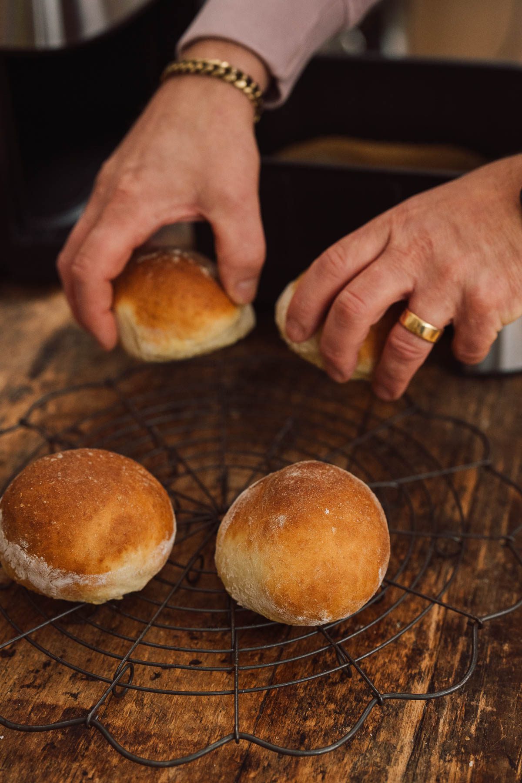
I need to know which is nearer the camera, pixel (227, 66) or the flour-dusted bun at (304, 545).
flour-dusted bun at (304, 545)
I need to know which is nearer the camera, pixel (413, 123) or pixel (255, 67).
pixel (255, 67)
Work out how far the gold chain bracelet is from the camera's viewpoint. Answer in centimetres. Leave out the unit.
64.2
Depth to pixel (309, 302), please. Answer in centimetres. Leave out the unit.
59.3
